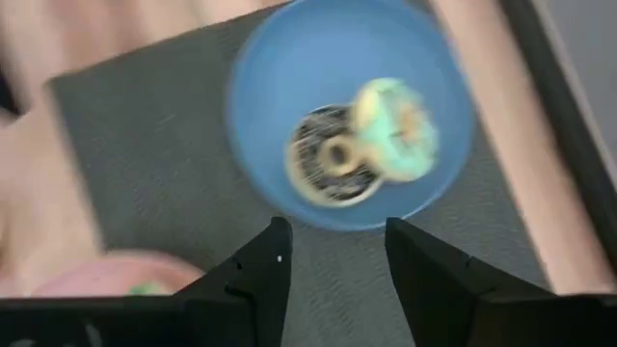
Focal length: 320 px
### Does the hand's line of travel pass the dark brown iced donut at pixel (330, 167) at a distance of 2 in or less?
Yep

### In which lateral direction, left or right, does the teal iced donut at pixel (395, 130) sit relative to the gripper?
That's right.

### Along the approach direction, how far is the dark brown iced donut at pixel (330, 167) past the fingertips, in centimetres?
13.4 cm from the fingertips.

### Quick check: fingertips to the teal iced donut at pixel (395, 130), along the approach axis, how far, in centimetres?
It's 12.7 cm.

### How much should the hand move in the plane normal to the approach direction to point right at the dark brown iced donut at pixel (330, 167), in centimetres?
You'd move 0.4 cm right and 2.3 cm down.

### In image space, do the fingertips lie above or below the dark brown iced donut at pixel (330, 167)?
In the picture, the fingertips are below the dark brown iced donut at pixel (330, 167).

